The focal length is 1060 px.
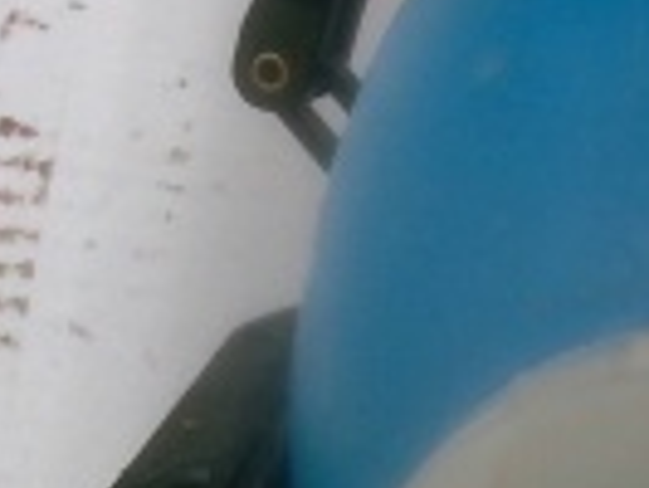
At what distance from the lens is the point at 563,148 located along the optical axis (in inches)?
2.72

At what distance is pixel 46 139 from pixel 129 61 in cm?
3.6

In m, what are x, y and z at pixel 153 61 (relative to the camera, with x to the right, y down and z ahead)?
(-0.051, -0.057, 0.351)

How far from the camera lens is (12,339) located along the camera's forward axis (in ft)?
1.169

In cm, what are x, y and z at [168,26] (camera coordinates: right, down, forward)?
(-4.6, -6.7, 35.1)

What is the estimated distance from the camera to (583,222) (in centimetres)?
6.6

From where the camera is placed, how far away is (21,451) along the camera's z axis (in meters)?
0.354

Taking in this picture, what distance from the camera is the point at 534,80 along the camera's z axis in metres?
0.073

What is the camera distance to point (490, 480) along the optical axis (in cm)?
5.7

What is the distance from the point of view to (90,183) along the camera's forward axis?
0.354 metres

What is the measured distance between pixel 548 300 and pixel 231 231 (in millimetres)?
283

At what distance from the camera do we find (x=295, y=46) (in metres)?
0.138

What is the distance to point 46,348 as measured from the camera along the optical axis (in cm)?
35.4

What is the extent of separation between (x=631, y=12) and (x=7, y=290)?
1.016 ft

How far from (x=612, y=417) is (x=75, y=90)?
318 mm

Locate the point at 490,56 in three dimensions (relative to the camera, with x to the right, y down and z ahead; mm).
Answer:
(12, -14, 76)
